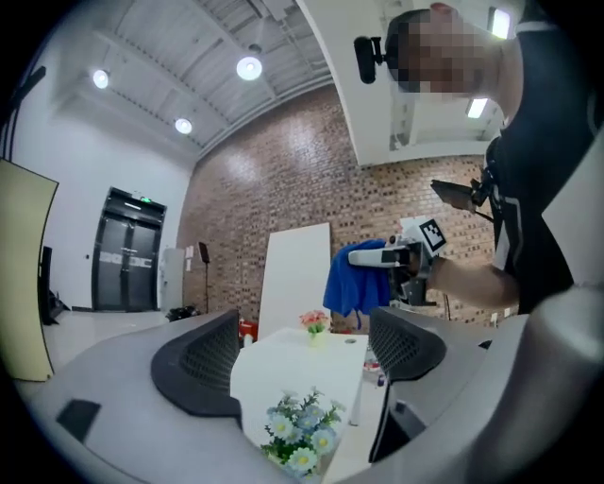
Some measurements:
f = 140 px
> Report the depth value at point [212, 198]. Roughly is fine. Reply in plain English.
The distance between the lens and point [212, 198] is 3.1 meters.
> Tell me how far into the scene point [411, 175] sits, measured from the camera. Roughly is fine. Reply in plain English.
From the viewpoint of this photo, point [411, 175] is 1.4 meters away.
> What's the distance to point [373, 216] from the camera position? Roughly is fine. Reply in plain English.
From the viewpoint of this photo, point [373, 216] is 1.6 meters away.
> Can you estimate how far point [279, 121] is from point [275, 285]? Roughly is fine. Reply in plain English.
The 3D distance between point [275, 285] and point [279, 121] comes to 3.5 meters.
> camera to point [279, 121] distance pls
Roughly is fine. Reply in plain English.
From where the picture was taken, point [279, 121] is about 2.7 meters away.
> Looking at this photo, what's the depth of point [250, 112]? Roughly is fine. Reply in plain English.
The z-distance from the camera to point [250, 112] is 3.3 meters.
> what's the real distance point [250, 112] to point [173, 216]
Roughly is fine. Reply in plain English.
Going straight from point [250, 112] to point [173, 216] covers 4.0 meters.
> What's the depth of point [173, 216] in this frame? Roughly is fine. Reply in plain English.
The z-distance from the camera to point [173, 216] is 3.6 meters.
